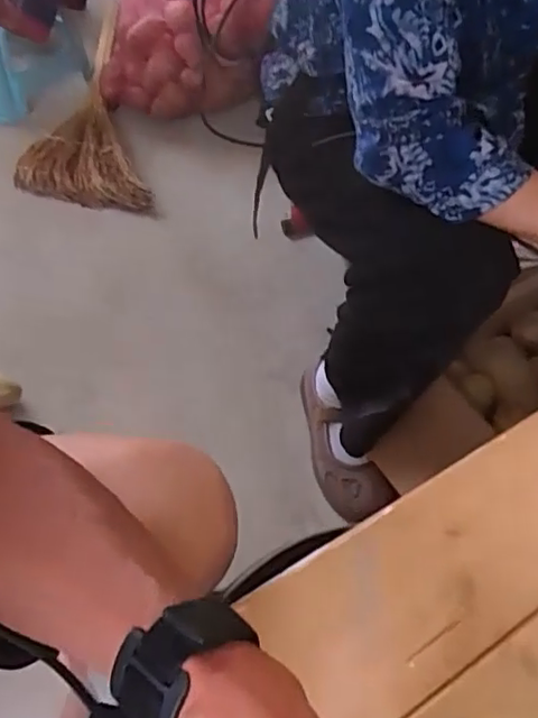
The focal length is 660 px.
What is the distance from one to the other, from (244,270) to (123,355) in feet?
0.832

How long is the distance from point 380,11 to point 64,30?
1124 millimetres

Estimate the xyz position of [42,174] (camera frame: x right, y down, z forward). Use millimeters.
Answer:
(-429, -349, 1199)

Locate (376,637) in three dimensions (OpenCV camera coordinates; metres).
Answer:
(0.063, 0.165, 0.413)

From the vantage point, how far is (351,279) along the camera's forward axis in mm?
675

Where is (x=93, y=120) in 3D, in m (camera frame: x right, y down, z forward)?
(-0.373, -0.507, 1.345)

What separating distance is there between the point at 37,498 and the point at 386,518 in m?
0.232

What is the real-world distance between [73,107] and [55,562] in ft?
4.453

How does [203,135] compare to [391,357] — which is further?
[203,135]

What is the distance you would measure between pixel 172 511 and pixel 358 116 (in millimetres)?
394

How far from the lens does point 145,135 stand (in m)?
1.340

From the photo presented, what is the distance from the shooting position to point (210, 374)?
42.73 inches

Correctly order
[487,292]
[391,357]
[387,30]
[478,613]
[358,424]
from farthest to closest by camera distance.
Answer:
[358,424], [391,357], [487,292], [387,30], [478,613]

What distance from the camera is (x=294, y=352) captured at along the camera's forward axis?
1.070 m

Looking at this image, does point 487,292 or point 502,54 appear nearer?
point 487,292

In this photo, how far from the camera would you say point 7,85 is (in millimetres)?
1253

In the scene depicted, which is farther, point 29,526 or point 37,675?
point 37,675

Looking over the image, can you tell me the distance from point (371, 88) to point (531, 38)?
25.3cm

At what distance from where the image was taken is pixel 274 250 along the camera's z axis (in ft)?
3.926

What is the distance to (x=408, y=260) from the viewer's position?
630 mm

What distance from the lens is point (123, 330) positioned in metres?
1.090

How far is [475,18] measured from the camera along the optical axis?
2.074ft

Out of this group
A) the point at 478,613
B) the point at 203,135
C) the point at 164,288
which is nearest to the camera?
the point at 478,613
